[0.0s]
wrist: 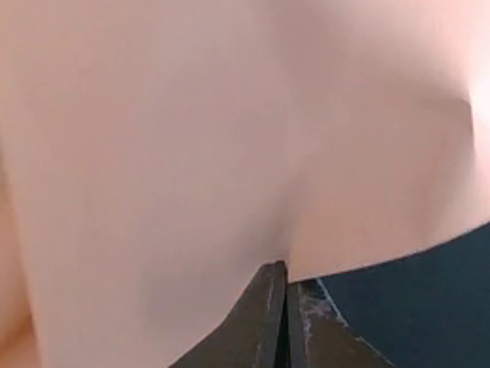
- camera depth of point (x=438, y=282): 15.9 in
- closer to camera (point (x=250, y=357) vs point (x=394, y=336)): point (x=250, y=357)
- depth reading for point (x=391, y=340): 16.0 in
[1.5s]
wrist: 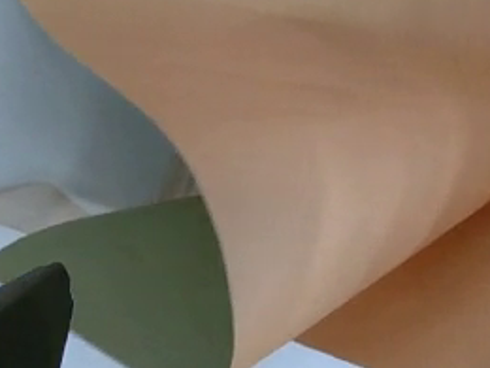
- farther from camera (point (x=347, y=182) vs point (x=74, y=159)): point (x=74, y=159)
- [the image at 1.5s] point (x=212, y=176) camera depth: 8.1 in
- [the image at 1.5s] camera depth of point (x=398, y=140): 9.3 in
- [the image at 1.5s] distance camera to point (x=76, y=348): 14.3 in
